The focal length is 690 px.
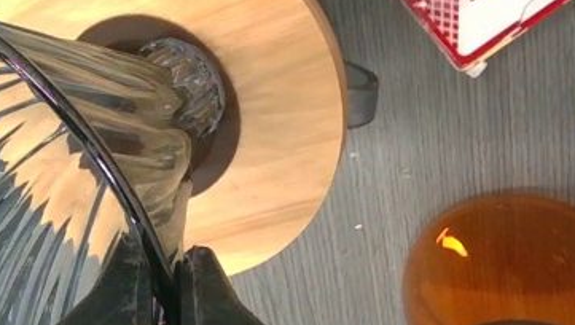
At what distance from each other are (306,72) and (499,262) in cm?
14.8

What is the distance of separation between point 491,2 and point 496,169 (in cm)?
7.5

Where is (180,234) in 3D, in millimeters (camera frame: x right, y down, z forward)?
(-24, 16, 151)

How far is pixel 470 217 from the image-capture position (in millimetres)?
296

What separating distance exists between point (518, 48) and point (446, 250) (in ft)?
0.28

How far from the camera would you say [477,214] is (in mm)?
295

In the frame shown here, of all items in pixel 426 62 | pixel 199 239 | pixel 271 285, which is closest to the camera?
pixel 199 239

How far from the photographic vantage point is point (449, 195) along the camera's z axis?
0.30 m

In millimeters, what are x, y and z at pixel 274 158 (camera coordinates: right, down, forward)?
(-4, -1, 204)

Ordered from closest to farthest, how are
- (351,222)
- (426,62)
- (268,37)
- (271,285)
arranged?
(268,37) < (426,62) < (351,222) < (271,285)

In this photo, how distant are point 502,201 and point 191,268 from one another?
202mm

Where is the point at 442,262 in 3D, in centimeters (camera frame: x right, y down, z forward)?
(6.3, 4.2, 30.0)

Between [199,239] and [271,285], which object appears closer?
[199,239]

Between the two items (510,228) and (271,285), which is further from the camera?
(271,285)

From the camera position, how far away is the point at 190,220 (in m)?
0.22

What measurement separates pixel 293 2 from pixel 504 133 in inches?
5.27

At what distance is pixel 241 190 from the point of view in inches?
8.27

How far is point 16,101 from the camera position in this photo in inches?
6.61

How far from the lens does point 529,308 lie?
29.9 cm

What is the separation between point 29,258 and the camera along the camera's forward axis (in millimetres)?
179

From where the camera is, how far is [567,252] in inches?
11.40

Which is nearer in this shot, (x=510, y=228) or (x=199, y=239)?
(x=199, y=239)

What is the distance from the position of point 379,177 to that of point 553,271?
0.08 metres
